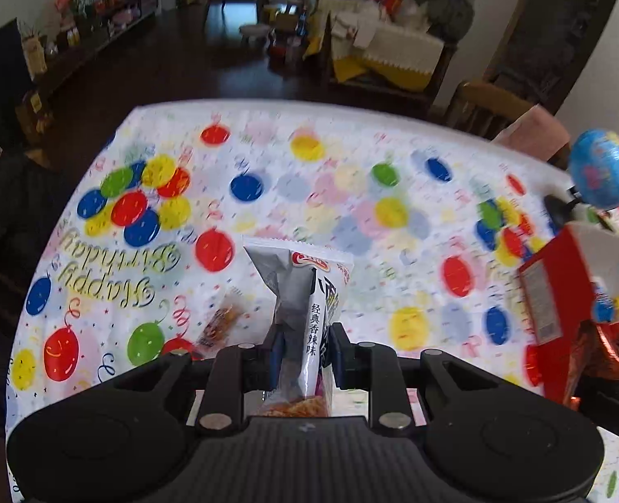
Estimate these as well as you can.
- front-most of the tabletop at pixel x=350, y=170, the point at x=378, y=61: the tabletop at pixel x=350, y=170
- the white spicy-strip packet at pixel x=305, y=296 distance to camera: 14 centimeters
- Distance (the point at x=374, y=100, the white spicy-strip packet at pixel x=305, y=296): 206 centimeters
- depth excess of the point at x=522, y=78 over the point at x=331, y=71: 64 centimeters
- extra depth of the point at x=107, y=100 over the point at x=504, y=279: 124 centimeters
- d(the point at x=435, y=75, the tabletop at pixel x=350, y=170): 183 centimeters
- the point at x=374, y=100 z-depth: 186 centimeters
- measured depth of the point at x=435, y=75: 165 centimeters
